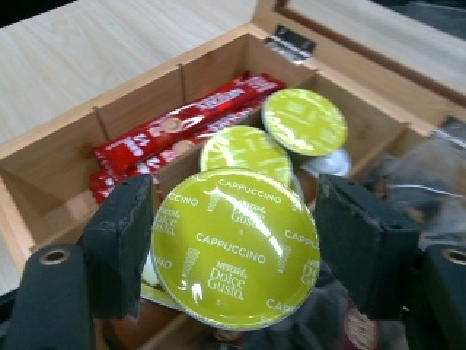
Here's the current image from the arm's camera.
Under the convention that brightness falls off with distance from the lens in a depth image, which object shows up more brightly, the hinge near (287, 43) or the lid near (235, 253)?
the lid
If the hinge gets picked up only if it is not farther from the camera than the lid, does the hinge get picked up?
no
